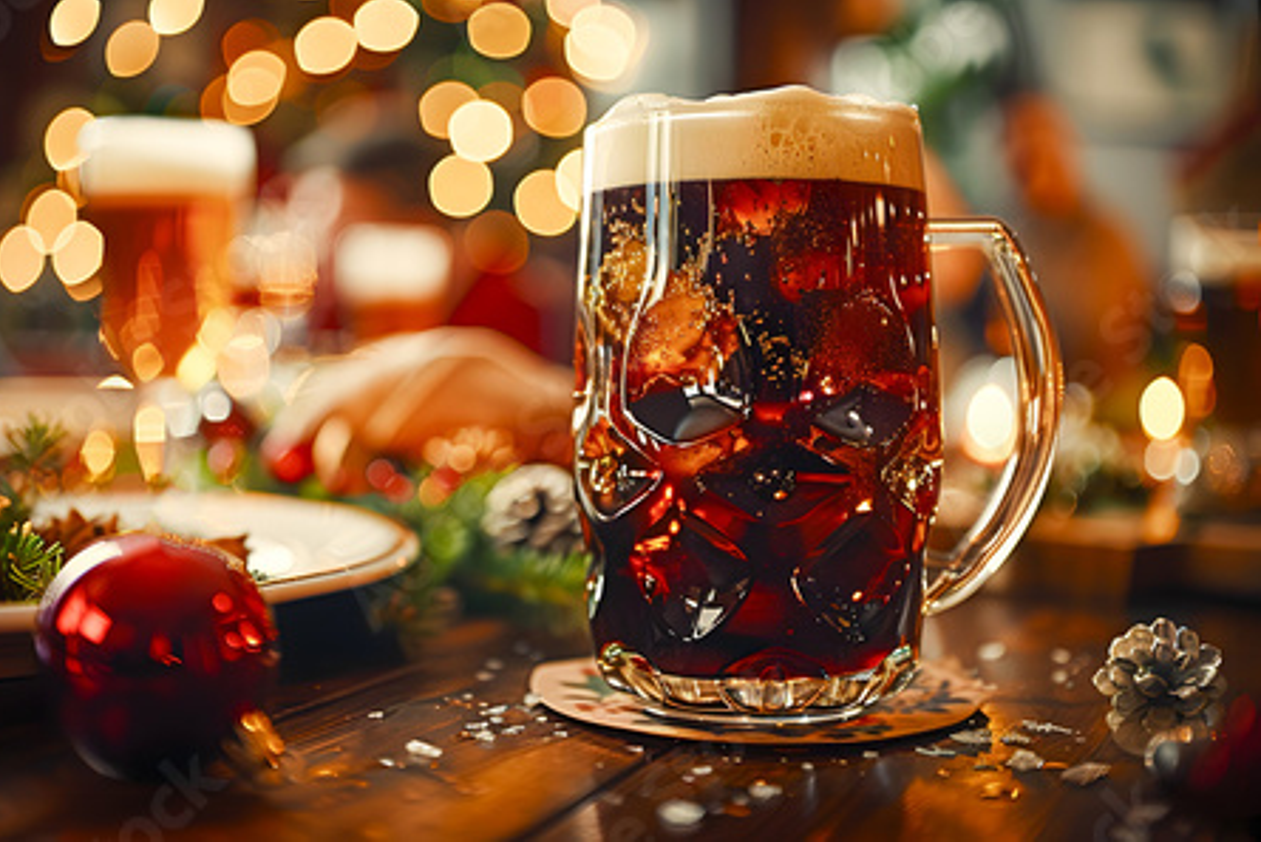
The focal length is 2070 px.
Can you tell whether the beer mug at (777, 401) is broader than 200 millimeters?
No.
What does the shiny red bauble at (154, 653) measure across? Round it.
Roughly 5 centimeters.
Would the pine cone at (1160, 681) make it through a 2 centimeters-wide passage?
No.
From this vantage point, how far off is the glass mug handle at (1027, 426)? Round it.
Roughly 55 centimeters.
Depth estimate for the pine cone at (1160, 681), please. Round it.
Roughly 54 centimeters.
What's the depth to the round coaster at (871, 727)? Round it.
Roughly 51 centimeters.
